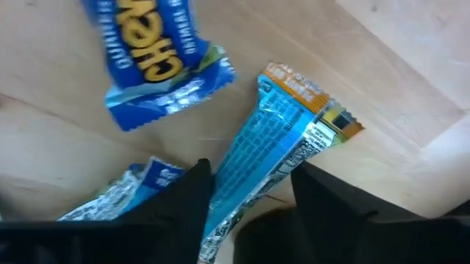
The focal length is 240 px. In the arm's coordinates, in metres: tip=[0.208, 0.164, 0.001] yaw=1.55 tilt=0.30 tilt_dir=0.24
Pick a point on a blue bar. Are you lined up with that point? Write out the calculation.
Blue bar: pixel (275, 147)
Going straight down, the gripper lands at: (258, 172)
Gap right in the picture ≈ 0.004 m
Gap up in the picture ≈ 0.023 m
Picture right, in the arm's axes = (cos(yaw), sin(yaw)) = (cos(1.55), sin(1.55)) = (0.021, 1.000)
Picture up, in the arm's axes = (-sin(yaw), cos(yaw)) = (-1.000, 0.021)
Move = gap right · picture right + gap up · picture up = 0.004 · (0.021, 1.000) + 0.023 · (-1.000, 0.021) = (-0.023, 0.004) m
New position = tip + move = (0.208, 0.164) + (-0.023, 0.004) = (0.185, 0.168) m
Distance to move = √((-0.023)² + 0.004²) = 0.023 m
Lined up (within 0.02 m)? 0.023 ≥ 0.02, so no
